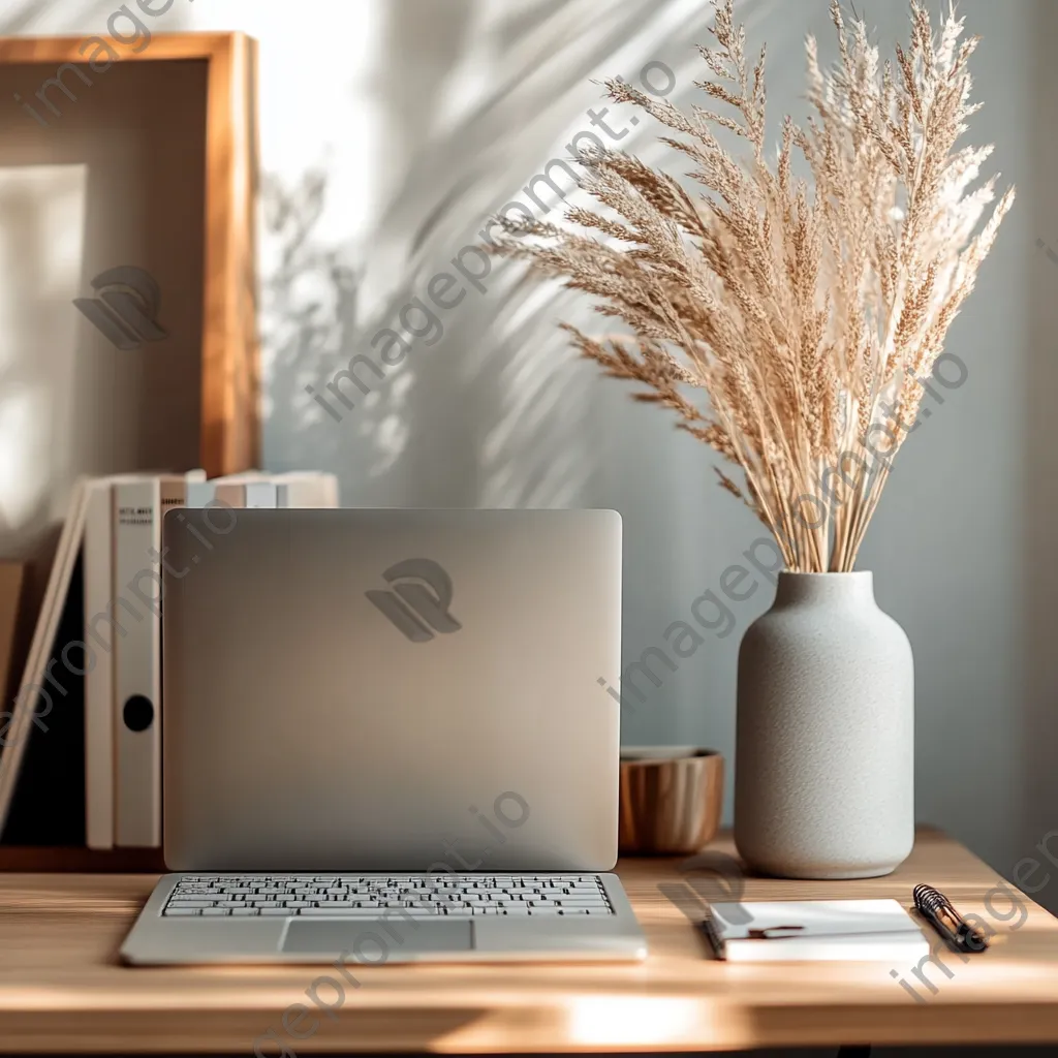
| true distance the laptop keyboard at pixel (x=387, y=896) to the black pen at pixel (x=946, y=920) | 1.2 feet |
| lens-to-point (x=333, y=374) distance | 5.1 feet |
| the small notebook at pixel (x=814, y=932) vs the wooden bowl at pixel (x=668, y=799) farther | the wooden bowl |
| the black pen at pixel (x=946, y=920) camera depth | 3.9 feet |
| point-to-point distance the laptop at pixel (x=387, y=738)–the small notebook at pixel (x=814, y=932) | 1.0 feet |
